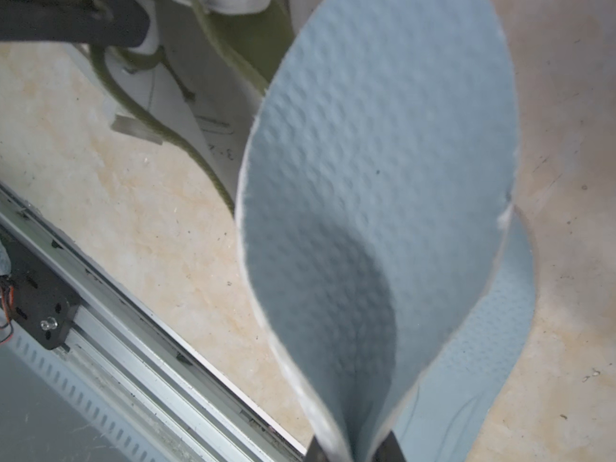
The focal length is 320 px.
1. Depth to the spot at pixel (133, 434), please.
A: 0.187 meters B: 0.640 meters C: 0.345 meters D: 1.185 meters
C: 0.345 meters
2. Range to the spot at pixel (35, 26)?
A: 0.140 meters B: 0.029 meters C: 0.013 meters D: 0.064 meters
A: 0.140 meters
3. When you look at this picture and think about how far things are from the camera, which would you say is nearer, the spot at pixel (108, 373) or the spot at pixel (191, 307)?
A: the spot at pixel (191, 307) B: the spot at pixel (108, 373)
A: the spot at pixel (191, 307)
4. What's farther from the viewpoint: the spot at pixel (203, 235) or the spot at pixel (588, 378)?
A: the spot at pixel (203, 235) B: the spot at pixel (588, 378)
A: the spot at pixel (203, 235)
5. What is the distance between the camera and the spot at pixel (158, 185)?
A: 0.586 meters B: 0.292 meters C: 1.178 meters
B: 0.292 meters
